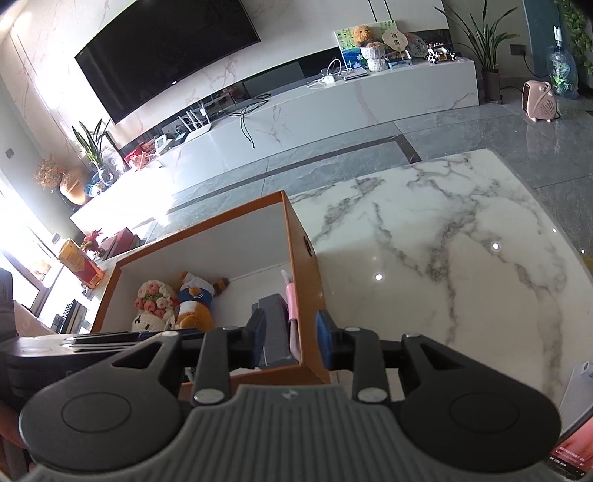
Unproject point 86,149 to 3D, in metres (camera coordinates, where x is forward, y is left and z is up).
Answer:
(1.601, 1.591, 0.775)

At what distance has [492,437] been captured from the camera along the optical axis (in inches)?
1.45

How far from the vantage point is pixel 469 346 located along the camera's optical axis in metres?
0.23

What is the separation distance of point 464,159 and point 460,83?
132.8cm

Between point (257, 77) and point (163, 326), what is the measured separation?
1.70 meters

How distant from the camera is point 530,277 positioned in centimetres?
24.2

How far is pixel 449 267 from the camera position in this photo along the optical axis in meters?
0.30

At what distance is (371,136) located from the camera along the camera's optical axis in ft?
4.57

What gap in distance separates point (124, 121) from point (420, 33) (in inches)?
83.35

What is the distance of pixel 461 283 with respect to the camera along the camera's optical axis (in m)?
0.28

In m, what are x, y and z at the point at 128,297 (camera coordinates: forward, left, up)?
(0.381, 0.260, -0.074)

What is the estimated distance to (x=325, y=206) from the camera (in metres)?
0.47

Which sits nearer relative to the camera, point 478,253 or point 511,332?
point 511,332

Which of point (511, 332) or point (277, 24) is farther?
point (277, 24)

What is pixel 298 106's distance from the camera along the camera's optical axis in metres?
1.42

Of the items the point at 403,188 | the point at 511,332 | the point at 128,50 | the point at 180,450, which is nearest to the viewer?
the point at 180,450

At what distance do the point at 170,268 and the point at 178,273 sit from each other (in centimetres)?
1.4

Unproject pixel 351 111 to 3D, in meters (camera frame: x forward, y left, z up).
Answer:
(1.424, -0.333, 0.792)

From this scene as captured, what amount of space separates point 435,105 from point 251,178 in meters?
1.20

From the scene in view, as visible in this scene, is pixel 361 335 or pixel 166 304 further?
pixel 166 304

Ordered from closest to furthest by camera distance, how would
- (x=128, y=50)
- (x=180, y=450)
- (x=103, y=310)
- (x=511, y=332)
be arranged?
(x=180, y=450)
(x=511, y=332)
(x=103, y=310)
(x=128, y=50)

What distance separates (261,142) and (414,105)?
0.95 meters

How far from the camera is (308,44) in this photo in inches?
52.18
